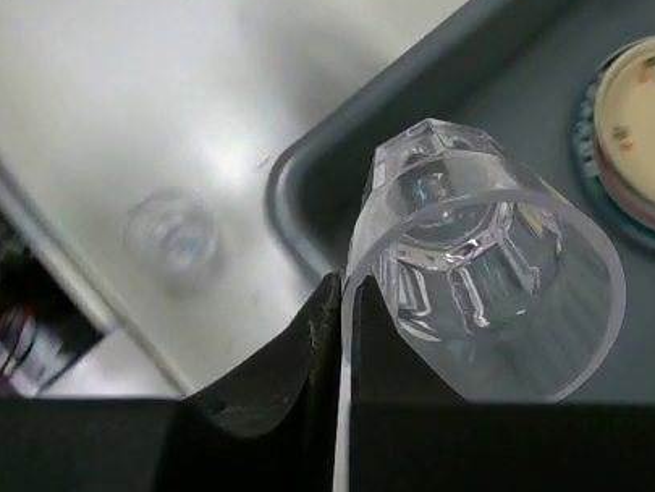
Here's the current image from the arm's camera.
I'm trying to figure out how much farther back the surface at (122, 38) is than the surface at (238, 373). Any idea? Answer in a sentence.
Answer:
From the camera, the surface at (122, 38) is more distant than the surface at (238, 373) by 500 millimetres.
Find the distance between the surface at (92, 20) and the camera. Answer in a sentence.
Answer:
The range from the camera to the surface at (92, 20) is 596 millimetres.
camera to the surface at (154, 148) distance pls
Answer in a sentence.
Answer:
The range from the camera to the surface at (154, 148) is 567 millimetres.
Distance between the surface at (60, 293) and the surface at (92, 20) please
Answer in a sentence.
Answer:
As the crow flies, the surface at (60, 293) to the surface at (92, 20) is 256 millimetres.
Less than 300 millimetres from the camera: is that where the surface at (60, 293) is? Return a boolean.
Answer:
False
